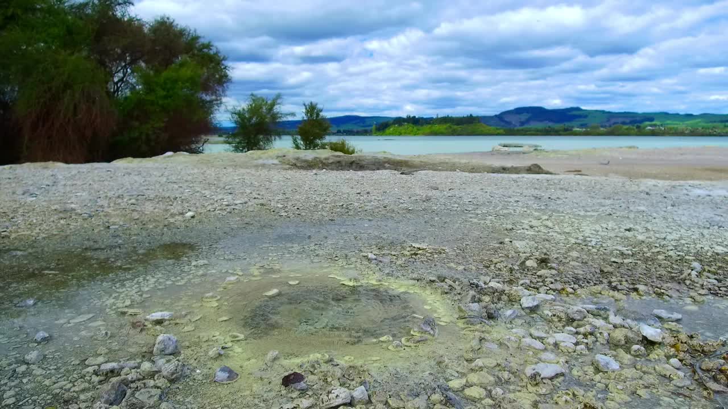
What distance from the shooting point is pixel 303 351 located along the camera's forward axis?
3422mm

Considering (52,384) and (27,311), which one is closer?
(52,384)

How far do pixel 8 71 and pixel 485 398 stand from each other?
19.3 metres

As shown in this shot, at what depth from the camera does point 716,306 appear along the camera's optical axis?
4.48m

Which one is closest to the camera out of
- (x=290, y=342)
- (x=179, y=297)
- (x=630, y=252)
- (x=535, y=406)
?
(x=535, y=406)

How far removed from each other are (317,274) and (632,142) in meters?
63.9

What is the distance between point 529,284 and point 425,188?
17.5 ft

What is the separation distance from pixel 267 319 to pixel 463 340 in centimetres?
145

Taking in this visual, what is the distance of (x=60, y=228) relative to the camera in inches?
260

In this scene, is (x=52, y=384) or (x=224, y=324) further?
(x=224, y=324)

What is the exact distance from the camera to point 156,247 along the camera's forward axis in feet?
19.5

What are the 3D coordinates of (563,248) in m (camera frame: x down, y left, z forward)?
(0.51, -2.31, 6.09)

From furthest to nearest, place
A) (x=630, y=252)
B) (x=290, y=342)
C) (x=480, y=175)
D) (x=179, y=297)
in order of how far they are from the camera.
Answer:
1. (x=480, y=175)
2. (x=630, y=252)
3. (x=179, y=297)
4. (x=290, y=342)

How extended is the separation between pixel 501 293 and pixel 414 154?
90.2ft

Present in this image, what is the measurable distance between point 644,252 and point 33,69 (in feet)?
59.7

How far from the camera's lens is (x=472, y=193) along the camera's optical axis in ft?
31.3

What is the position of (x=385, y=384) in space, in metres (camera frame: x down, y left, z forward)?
(1.03, -0.12, 3.00)

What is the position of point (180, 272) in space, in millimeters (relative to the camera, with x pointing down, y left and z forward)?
(653, 1768, 5055)

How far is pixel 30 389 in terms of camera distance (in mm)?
2896

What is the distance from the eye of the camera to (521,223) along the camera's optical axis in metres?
7.27

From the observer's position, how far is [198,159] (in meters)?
16.2

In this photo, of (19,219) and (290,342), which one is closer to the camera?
(290,342)

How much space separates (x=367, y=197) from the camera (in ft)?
29.5
